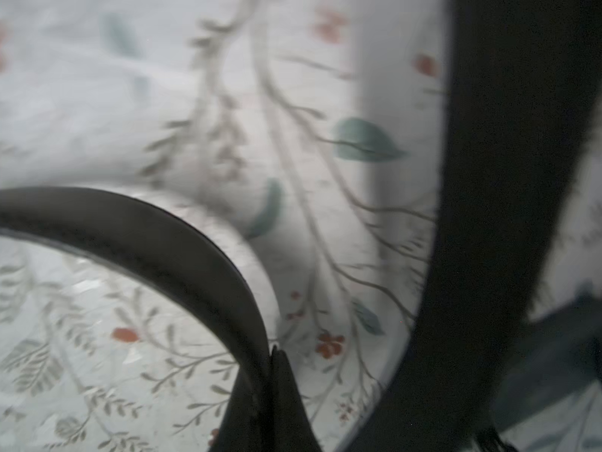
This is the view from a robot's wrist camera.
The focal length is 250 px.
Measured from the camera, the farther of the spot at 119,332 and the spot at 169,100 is the spot at 119,332.
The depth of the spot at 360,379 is 14.4cm.
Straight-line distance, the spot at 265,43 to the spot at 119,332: 11.9cm.
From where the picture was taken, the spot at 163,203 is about 8.7cm away.
